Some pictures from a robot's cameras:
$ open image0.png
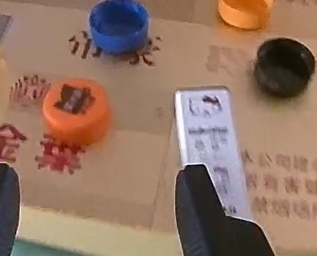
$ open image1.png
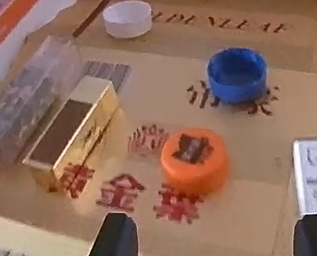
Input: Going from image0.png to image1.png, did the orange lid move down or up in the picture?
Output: down
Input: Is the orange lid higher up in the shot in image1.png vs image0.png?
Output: no
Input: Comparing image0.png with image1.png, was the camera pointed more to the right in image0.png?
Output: yes
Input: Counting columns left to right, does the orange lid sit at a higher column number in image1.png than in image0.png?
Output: yes
